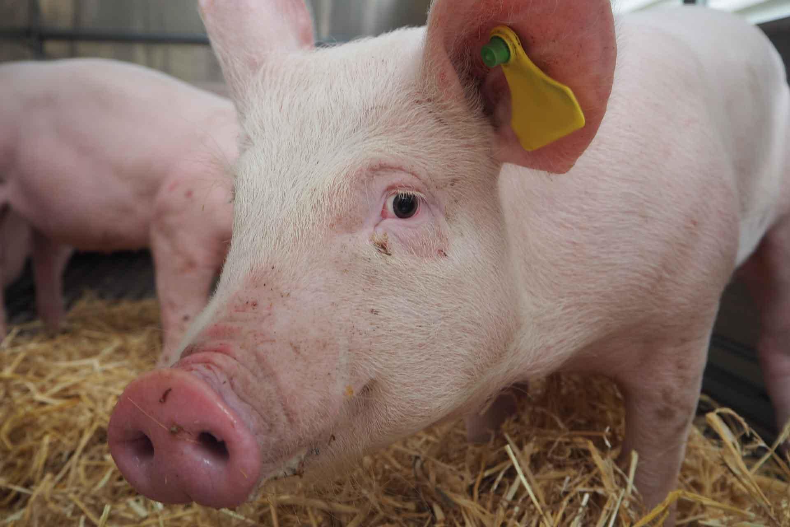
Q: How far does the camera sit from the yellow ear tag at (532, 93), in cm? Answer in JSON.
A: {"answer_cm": 44.7}
